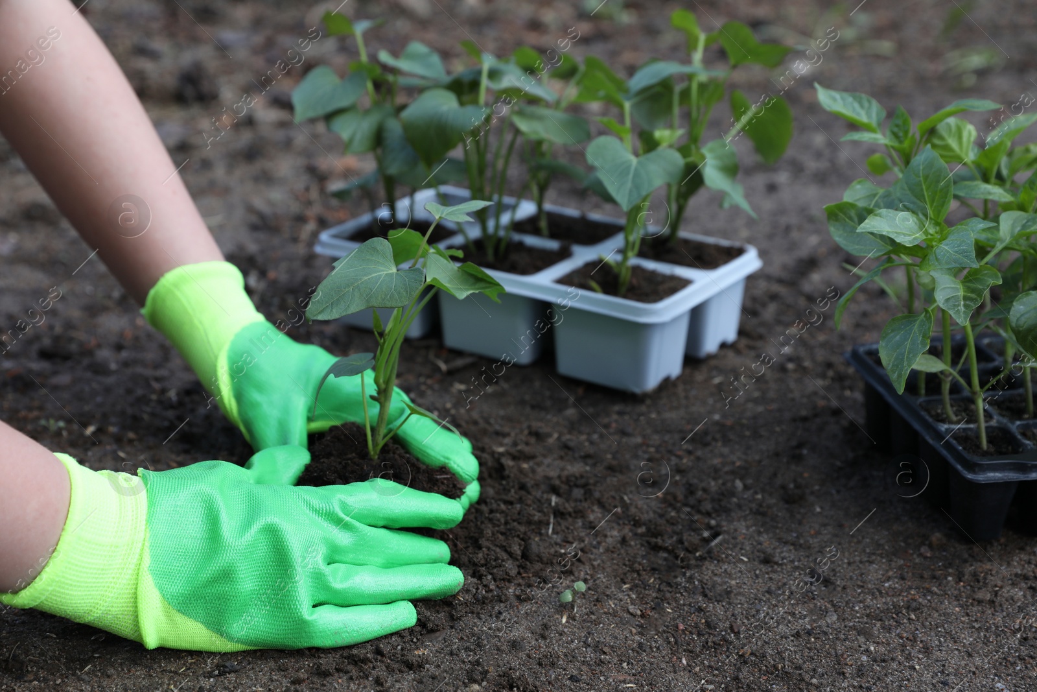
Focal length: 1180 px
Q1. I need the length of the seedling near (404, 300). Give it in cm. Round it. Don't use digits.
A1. twelve centimetres

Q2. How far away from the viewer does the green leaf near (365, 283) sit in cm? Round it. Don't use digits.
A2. fifty-four centimetres

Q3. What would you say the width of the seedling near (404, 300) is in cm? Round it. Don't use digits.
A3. eight centimetres

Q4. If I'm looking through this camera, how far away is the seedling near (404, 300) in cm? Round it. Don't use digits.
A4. fifty-four centimetres

